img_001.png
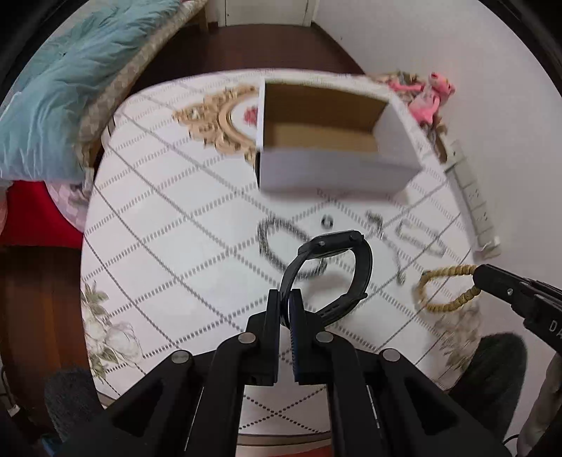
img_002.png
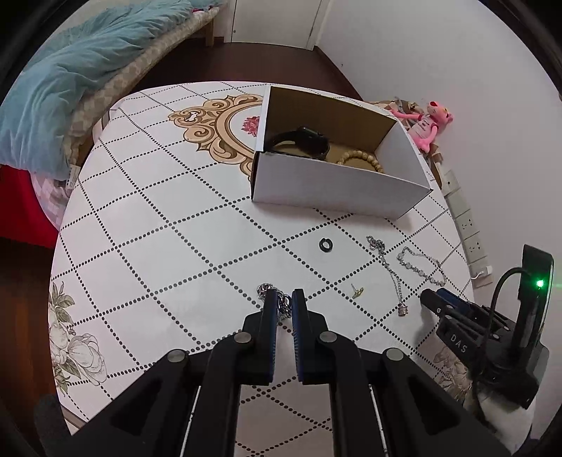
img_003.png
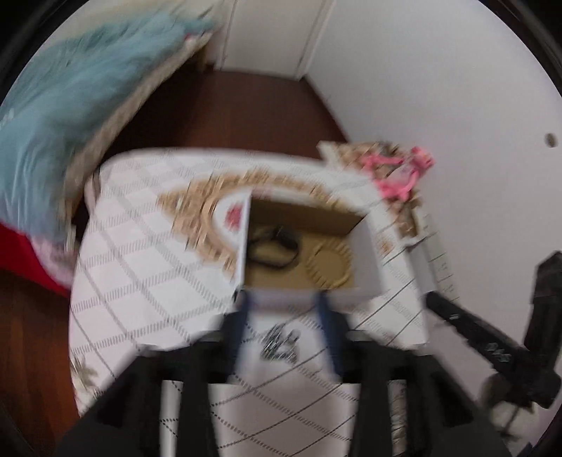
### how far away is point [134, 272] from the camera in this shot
That's 0.237m.

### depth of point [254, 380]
Somewhere near 0.218m.

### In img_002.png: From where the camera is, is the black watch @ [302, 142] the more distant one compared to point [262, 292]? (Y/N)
Y

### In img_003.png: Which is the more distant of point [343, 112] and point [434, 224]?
I'd go with point [343, 112].

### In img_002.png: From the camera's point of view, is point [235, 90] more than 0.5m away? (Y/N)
N

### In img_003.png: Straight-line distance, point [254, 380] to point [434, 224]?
About 0.822m apart.

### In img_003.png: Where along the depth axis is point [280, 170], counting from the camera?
Its depth is about 0.397m.

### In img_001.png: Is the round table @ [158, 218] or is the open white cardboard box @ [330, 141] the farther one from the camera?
The open white cardboard box.

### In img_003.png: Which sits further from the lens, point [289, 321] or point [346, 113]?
Point [346, 113] is further.

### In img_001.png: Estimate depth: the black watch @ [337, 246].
0.137m.

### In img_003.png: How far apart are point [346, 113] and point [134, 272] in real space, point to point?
It comes to 1.494m.

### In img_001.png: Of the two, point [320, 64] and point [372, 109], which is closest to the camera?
Point [372, 109] is closer to the camera.

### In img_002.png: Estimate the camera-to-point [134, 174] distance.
About 0.202m.

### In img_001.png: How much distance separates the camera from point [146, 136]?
Depth: 0.252m.

